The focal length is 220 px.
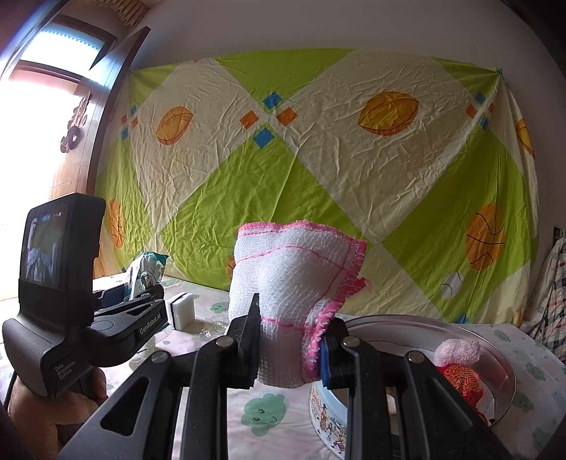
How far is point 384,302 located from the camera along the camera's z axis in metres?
0.448

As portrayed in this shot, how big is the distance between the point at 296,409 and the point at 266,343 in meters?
0.174

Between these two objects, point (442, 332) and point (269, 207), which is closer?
point (442, 332)

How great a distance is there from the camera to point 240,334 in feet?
0.277

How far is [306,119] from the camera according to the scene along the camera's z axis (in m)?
0.416

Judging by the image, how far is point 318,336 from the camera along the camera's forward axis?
0.285ft

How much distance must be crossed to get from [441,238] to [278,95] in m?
0.496

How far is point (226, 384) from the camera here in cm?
6.5

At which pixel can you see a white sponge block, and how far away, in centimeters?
(182,310), 33.2 centimeters

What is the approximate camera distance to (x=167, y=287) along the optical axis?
0.516 metres

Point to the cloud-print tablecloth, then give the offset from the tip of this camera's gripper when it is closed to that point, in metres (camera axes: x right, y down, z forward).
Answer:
(265,418), offset (-0.022, 0.148, 0.045)

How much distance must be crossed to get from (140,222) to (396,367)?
2.296 ft

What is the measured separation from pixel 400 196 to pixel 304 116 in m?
0.266

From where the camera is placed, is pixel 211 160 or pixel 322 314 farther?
pixel 211 160

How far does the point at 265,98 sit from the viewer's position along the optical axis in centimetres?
43.1

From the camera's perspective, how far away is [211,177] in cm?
48.1

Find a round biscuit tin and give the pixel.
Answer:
[502, 357]

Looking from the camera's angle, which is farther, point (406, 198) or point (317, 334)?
point (406, 198)

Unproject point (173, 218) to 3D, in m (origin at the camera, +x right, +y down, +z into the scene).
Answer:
(-0.296, -0.067, 0.520)

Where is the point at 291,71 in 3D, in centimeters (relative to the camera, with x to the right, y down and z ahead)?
(1.5, -42.0, 40.9)

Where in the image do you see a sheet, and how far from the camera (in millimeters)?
(318,170), 422 millimeters
